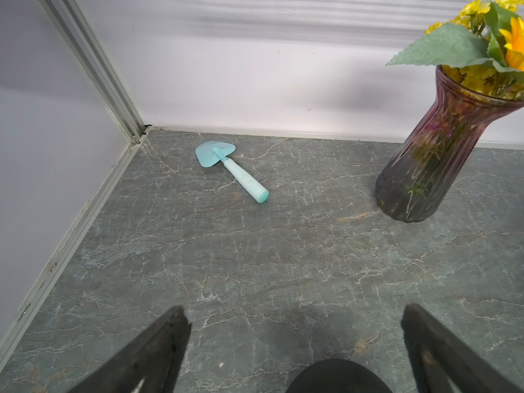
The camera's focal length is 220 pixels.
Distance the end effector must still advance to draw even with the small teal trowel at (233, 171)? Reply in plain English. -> Around 31.0 centimeters to go.
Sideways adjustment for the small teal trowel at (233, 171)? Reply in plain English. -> Roughly 10.3 centimeters to the left for the small teal trowel at (233, 171).
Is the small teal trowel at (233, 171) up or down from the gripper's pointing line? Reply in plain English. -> For pointing at the small teal trowel at (233, 171), the required vertical shift in the gripper's frame is down.
